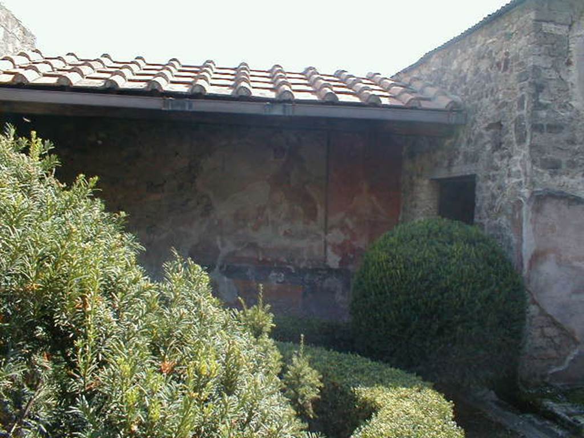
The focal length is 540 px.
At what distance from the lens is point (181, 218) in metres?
6.63

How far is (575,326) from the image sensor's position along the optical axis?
4.79 metres

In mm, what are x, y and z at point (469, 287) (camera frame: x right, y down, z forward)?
(1412, 546, 4262)

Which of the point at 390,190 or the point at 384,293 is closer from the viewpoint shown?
the point at 384,293

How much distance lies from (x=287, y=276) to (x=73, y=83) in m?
3.28

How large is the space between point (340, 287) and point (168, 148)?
2.76m

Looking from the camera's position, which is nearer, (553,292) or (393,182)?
(553,292)

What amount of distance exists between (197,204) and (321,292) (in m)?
1.91

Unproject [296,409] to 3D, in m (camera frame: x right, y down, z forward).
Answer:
(0.02, 1.07, 3.00)

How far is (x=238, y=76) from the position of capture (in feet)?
20.3

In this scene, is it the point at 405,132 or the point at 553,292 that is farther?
the point at 405,132

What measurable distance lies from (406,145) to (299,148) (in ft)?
4.75

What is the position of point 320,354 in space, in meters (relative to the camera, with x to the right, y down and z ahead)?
(0.21, 1.01, 3.99)

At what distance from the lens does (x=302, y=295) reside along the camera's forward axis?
6.71 metres

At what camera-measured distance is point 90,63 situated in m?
6.11

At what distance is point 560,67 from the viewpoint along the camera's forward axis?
478 cm

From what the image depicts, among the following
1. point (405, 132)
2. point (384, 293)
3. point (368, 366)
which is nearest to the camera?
point (368, 366)

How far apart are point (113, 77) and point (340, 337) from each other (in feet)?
10.9

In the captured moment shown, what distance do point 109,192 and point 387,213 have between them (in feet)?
11.5

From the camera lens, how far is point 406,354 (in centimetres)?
435

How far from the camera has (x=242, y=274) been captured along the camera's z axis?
6.66 meters

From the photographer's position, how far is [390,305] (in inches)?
173

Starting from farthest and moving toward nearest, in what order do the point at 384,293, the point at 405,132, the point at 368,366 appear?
1. the point at 405,132
2. the point at 384,293
3. the point at 368,366
